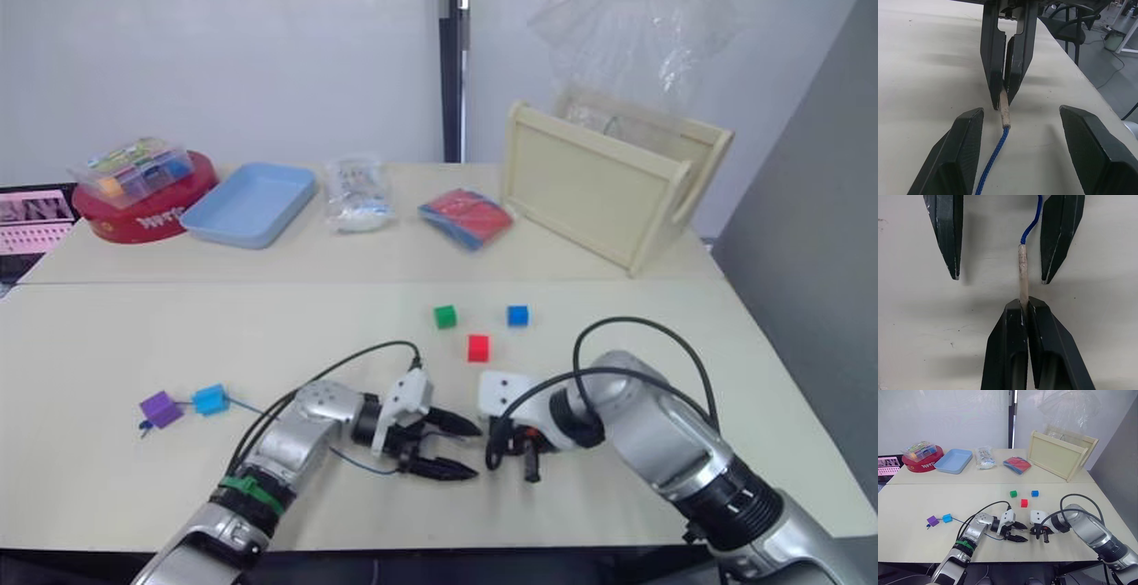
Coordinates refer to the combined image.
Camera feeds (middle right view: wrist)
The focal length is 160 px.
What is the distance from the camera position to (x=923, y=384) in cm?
11.6

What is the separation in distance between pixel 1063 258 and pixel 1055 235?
0.013 m

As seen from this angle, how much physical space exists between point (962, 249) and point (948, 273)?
0.019m

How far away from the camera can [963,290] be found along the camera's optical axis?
0.352ft

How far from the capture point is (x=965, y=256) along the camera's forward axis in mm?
106

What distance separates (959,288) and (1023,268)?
0.148ft

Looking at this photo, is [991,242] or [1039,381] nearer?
[1039,381]

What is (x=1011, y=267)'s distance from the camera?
10.5cm

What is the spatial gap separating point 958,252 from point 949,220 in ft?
0.057

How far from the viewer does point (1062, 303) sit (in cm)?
10.6

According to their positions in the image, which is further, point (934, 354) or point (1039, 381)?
point (934, 354)

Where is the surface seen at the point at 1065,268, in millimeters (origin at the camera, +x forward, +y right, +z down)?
(105, 38, -15)

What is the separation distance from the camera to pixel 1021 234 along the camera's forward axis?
103 millimetres

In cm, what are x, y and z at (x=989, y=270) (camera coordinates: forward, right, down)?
(10.6, -1.2, -1.4)

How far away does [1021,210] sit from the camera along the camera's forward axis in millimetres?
103

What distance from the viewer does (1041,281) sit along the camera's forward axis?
10.4 cm

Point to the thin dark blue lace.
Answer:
(1023, 274)
